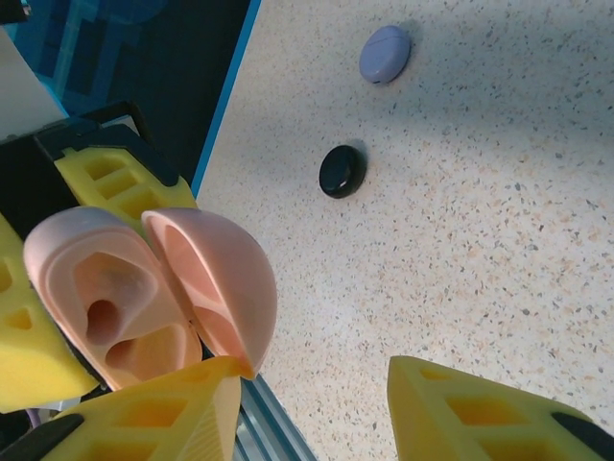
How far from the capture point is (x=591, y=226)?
7.58 inches

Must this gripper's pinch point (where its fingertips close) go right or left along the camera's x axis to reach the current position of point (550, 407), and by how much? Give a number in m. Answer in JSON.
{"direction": "right", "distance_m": 0.040}

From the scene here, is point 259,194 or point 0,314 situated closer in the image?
point 0,314

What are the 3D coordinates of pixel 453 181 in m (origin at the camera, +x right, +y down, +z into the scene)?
(0.102, -0.037, 0.263)

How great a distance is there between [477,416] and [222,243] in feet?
0.198

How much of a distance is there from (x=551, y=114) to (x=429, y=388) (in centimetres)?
21.5

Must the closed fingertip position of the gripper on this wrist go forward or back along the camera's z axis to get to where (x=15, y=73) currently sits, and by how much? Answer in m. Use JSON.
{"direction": "forward", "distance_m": 0.035}

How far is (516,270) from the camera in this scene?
0.714ft

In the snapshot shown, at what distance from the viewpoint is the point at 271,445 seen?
360 millimetres

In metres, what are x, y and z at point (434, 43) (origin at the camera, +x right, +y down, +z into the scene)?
(0.102, -0.154, 0.301)

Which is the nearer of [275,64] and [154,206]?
[154,206]

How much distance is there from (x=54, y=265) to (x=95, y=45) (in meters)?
0.661

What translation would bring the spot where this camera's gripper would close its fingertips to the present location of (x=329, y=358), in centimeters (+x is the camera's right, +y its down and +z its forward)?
(1.7, 7.2, 23.0)

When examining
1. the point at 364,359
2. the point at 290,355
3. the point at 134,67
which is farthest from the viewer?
the point at 134,67

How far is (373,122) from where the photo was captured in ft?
1.114

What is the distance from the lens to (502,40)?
0.253 metres

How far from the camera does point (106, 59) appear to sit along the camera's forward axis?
594 mm

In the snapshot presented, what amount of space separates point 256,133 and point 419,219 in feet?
1.041

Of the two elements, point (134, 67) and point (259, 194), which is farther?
point (134, 67)

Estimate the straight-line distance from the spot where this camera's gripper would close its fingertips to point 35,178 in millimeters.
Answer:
113

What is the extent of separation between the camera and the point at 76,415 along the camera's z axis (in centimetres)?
6.3

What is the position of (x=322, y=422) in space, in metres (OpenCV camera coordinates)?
(0.012, 0.158, 0.314)

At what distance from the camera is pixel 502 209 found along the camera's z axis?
231 millimetres

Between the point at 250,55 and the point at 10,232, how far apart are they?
1.895 ft

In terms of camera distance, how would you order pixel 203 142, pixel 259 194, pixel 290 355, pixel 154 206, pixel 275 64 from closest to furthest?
pixel 154 206 → pixel 290 355 → pixel 259 194 → pixel 275 64 → pixel 203 142

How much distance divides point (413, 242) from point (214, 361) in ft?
0.720

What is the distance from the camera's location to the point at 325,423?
1.024 ft
